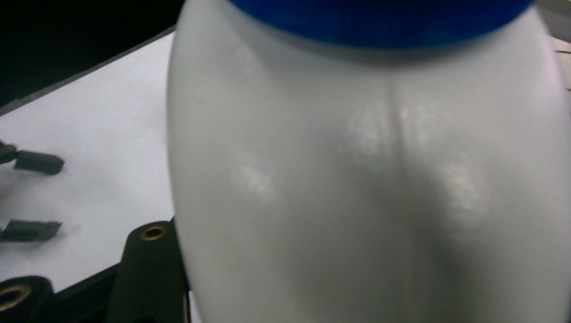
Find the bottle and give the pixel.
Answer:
(371, 182)

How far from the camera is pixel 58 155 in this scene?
35.5 centimetres

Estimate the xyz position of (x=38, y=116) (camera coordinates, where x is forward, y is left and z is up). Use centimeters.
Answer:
(38.9, 33.0, 6.0)

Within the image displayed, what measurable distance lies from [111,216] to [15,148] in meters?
0.126

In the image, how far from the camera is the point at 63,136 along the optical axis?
372 mm

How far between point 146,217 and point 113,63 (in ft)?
0.930

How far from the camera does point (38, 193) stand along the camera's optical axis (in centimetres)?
32.6

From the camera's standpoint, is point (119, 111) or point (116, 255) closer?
point (116, 255)

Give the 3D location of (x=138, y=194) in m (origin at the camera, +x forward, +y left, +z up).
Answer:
(0.328, 0.165, -0.038)

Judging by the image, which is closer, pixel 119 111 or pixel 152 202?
pixel 152 202

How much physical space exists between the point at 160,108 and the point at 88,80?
0.437 feet

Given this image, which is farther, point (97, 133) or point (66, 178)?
point (97, 133)

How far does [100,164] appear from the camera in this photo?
0.350 metres

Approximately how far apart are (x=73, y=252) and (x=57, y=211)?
0.056 meters

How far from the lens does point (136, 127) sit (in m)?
0.385

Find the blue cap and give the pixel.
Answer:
(376, 16)

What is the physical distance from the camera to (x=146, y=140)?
0.372m

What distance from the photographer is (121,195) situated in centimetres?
32.7

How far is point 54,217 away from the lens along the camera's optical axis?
1.017ft
